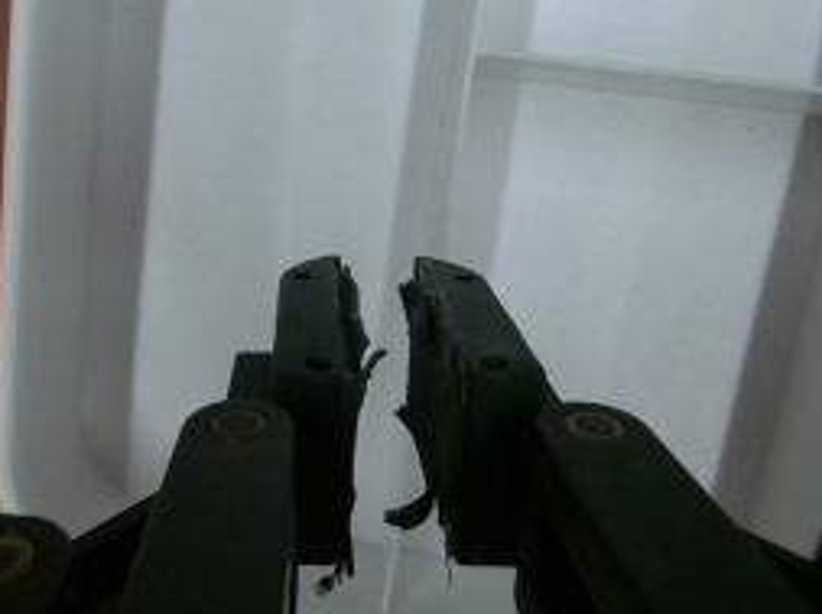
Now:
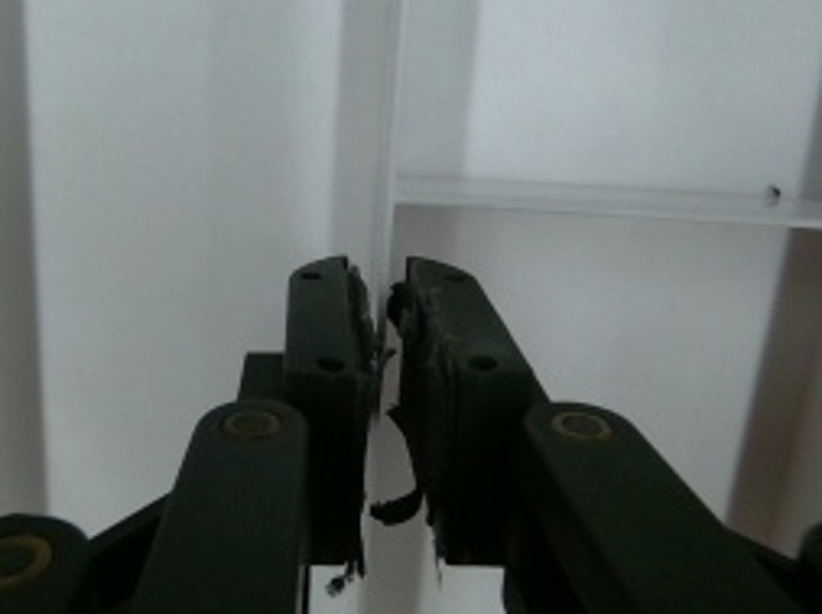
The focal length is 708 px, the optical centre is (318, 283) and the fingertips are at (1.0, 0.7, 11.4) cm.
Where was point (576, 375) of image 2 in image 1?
[611, 258]
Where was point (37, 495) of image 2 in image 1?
[128, 339]
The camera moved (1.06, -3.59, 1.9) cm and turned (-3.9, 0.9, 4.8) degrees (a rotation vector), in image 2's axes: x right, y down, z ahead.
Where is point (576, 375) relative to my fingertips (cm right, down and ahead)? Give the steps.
Match in image 1: (611, 258)
Lens distortion: small
Corrected for the turn = (611, 258) rotated by (3.9, -0.9, -4.8) degrees = (595, 186)
Parallax in y = 186 − 375 = -189 px
Pixels from centre = 186 − 283 = -97 px
Depth = (focal length × move down − pixels from centre × move ahead) ÷ parallax = (708 × (-3.59) − (-97) × 1.9) ÷ (-189) = (-2541.72 − (-184.3)) ÷ (-189) = -2357.42 ÷ (-189) = 12.5 cm
Right of the camera = (x − centre x) × depth ÷ focal length = (576 − 318) × 12.5 ÷ 708 = 4.6 cm
Down from the camera = (y − centre y) × depth ÷ focal length = (375 − 283) × 12.5 ÷ 708 = 1.6 cm
From the fingertips = (right, down, depth) − fingertips = (4.6, 1.6, 12.5) − (1.0, 0.7, 11.4) = (3.6, 0.9, 1.1) cm
Between the fingers? maybe
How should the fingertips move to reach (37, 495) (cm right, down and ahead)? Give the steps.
Match in image 1: (128, 339)
Lens distortion: small
Corrected for the turn = (128, 339) rotated by (3.9, -0.9, -4.8) degrees = (120, 307)
Parallax in y = 307 − 495 = -188 px
Pixels from centre = 307 − 283 = 24 px
Depth = (focal length × move down − pixels from centre × move ahead) ÷ parallax = (708 × (-3.59) − 24 × 1.9) ÷ (-188) = (-2541.72 − 45.6) ÷ (-188) = -2587.32 ÷ (-188) = 13.8 cm
Right of the camera = (x − centre x) × depth ÷ focal length = (37 − 318) × 13.8 ÷ 708 = -5.5 cm
Down from the camera = (y − centre y) × depth ÷ focal length = (495 − 283) × 13.8 ÷ 708 = 4.1 cm
From the fingertips = (right, down, depth) − fingertips = (-5.5, 4.1, 13.8) − (1.0, 0.7, 11.4) = (-6.5, 3.4, 2.4) cm
Between the fingers? no
